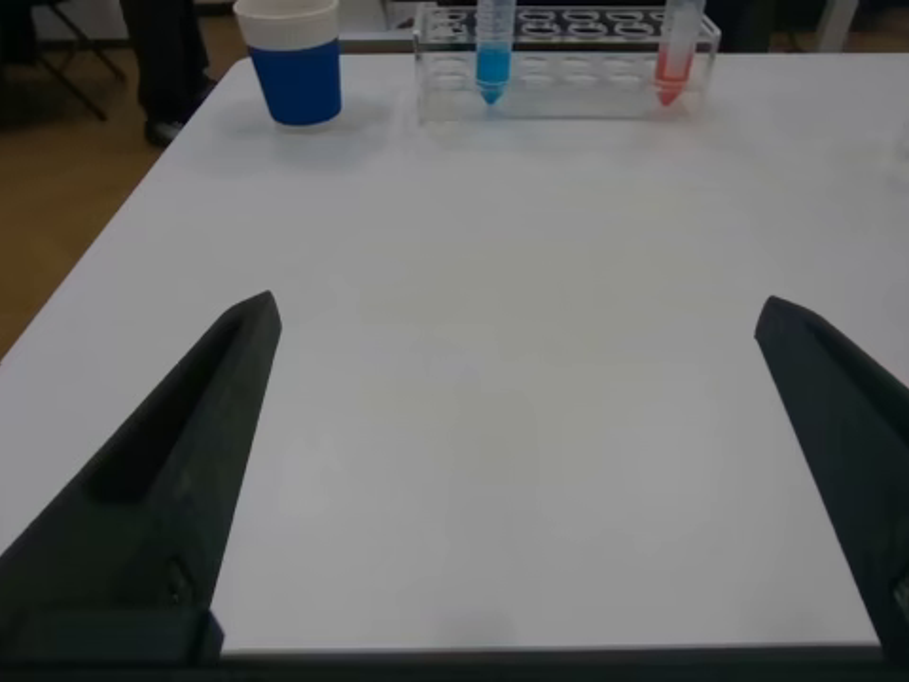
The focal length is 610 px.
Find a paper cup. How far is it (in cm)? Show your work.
Pixel: (288, 27)
Endpoints: (254, 63), (337, 60)
Apparent size = sqrt((337 - 254)**2 + (63 - 60)**2) = 83 px
Physical size ~ 6.2 cm
Distance = focal length * physical size / apparent size = 610 * 6.2 / 83 = 45.6 cm
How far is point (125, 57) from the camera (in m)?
2.66
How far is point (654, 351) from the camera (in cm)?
31.6
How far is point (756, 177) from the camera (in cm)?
44.8
